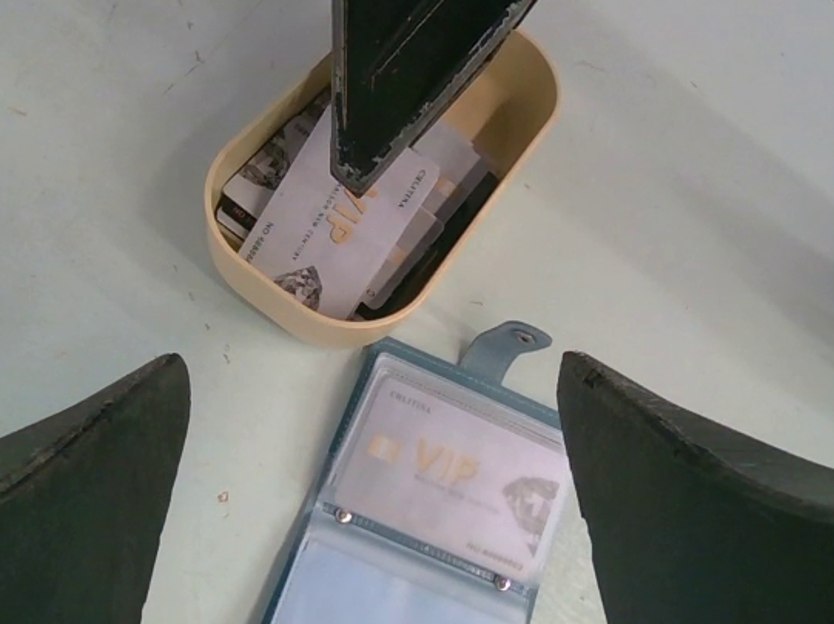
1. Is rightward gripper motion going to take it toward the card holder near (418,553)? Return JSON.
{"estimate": true}
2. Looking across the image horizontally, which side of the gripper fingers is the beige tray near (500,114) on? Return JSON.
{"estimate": "right"}
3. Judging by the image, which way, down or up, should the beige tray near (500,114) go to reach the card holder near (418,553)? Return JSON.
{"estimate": "down"}
